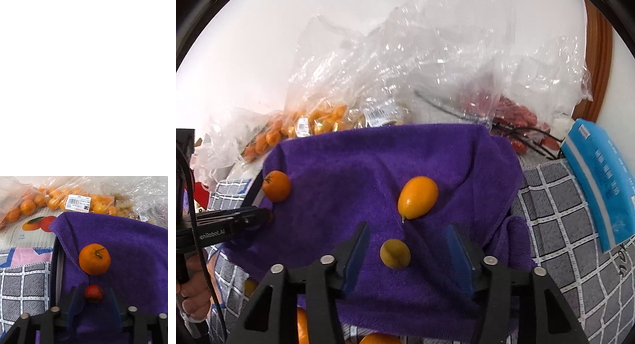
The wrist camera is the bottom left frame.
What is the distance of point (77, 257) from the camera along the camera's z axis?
0.150 meters

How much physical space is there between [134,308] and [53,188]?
273 mm

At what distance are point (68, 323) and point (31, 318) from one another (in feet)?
0.108

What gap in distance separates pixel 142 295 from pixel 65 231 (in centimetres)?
15.7

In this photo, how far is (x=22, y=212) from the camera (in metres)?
0.195

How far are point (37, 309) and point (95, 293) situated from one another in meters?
0.080

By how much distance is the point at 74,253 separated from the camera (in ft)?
0.487

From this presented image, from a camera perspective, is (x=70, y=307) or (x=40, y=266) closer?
(x=70, y=307)

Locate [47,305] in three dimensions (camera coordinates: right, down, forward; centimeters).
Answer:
(-4.9, 5.9, 12.3)

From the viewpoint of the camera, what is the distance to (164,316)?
55 millimetres

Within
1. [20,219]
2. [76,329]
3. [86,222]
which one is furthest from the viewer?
[20,219]

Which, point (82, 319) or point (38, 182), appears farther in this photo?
point (38, 182)

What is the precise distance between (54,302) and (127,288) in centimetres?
10.6

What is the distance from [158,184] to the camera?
146 millimetres

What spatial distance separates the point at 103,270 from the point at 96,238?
0.235ft

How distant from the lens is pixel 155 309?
0.421ft

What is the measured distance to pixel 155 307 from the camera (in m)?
0.131

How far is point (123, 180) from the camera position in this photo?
6.97 inches

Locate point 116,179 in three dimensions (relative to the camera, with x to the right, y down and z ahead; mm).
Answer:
(68, -186, 178)

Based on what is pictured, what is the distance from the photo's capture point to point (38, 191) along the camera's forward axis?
213 mm

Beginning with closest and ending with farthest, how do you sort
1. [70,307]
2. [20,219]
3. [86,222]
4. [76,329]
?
[70,307] → [76,329] → [86,222] → [20,219]

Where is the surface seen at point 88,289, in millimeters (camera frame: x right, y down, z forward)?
(5, 35, 123)
